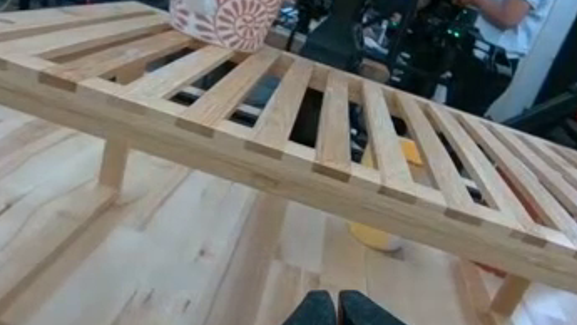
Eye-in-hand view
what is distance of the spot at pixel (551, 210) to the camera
The spot at pixel (551, 210) lies at roughly 257 mm from the camera.
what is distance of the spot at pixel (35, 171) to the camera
The spot at pixel (35, 171) lies at roughly 495 mm from the camera.
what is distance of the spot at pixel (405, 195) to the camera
The spot at pixel (405, 195) lies at roughly 212 mm from the camera.
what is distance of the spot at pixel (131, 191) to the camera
The spot at pixel (131, 191) lies at roughly 516 mm from the camera.
